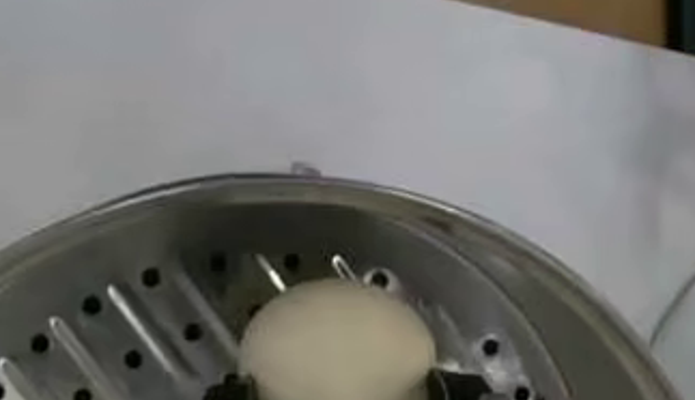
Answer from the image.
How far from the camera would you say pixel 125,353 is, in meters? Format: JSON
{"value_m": 0.253}
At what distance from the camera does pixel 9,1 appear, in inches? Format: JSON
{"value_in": 14.7}
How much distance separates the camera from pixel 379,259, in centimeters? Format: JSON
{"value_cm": 27.1}
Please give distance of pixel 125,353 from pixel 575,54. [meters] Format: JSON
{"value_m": 0.337}
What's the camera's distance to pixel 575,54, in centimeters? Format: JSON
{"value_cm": 45.7}
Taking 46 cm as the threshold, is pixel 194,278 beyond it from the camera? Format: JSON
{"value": false}
